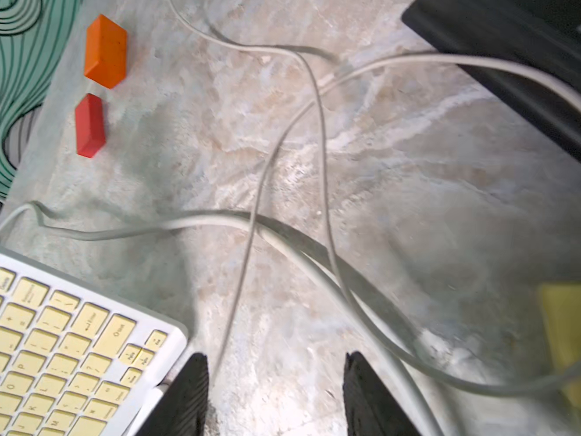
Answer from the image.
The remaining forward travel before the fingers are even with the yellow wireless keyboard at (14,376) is 50 mm.
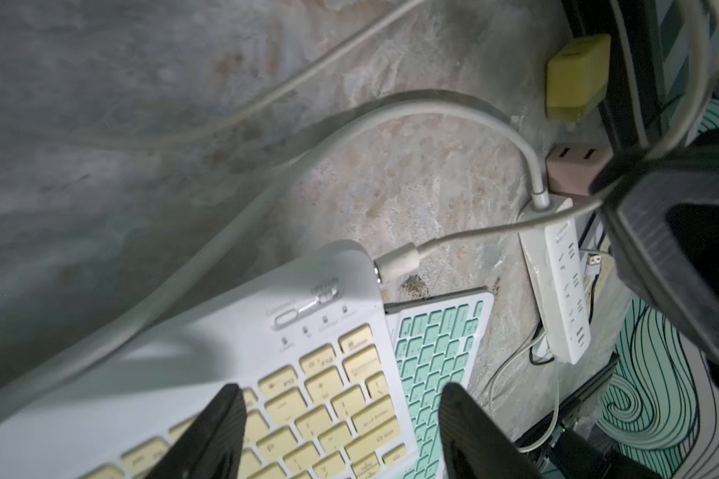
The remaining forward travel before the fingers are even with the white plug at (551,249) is 159 mm.
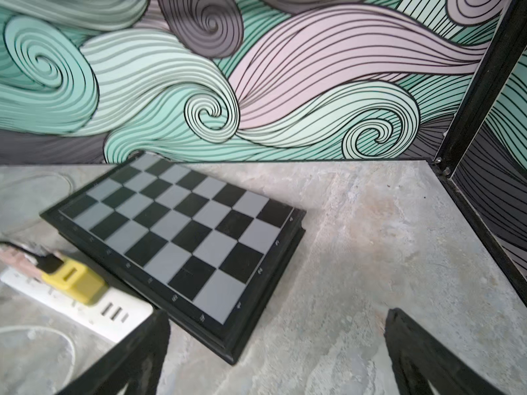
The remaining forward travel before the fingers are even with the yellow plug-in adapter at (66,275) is 105 mm.
